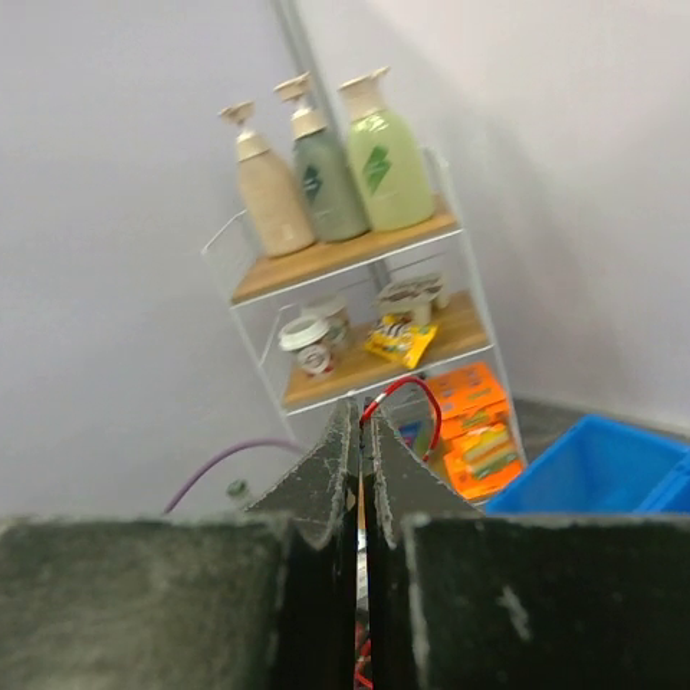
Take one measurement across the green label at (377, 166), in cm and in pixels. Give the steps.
Real size ≈ 4.7 cm
Opposite edges: (368, 185), (386, 149)
Size in the image = sqrt((386 - 368)^2 + (185 - 149)^2) = 40 px
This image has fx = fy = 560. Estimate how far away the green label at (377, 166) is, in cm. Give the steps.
Depth = focal length * real size / size in the image = 560 * 4.7 / 40 = 65.8 cm
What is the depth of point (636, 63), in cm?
63.7
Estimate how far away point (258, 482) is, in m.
1.012
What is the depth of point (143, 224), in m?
0.826
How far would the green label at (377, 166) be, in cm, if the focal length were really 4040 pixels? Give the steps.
Depth = focal length * real size / size in the image = 4040 * 4.7 / 40 = 474.7 cm
